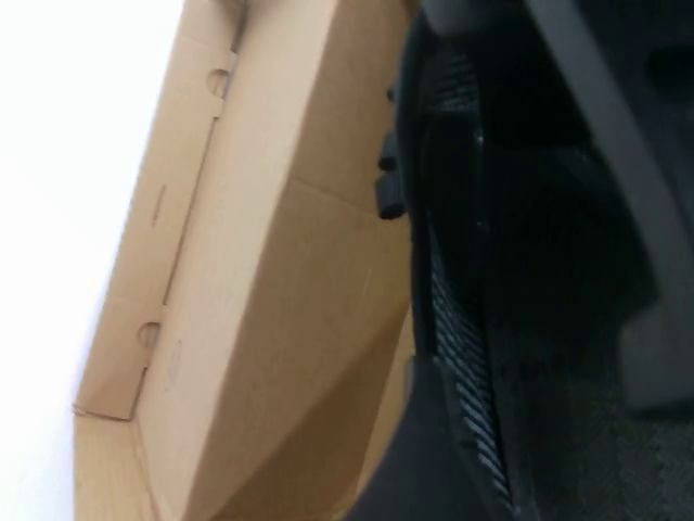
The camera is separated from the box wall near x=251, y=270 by 11.8 inches.
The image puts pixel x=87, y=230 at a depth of 18.0 inches.
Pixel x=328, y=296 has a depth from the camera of 13.3 inches.
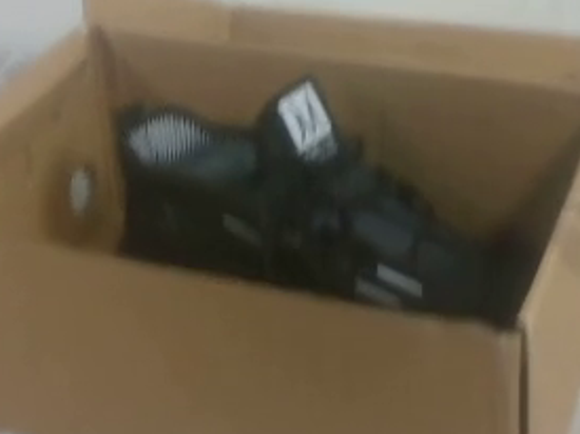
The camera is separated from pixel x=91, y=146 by 30.8 inches.
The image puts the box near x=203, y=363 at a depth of 21.9 inches.
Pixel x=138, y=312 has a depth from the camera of 21.9 inches.
